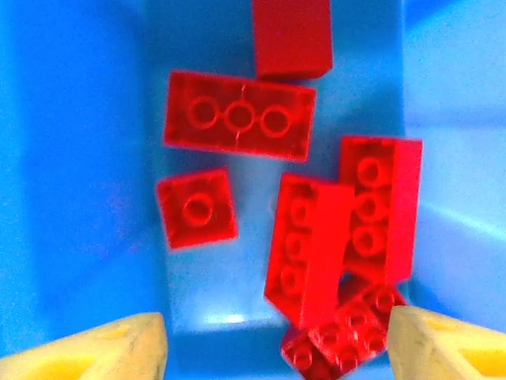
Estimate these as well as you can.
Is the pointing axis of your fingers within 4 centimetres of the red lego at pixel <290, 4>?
no

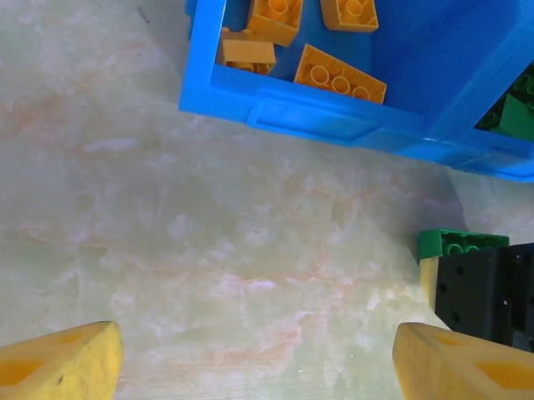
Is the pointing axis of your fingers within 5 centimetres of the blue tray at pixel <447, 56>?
no

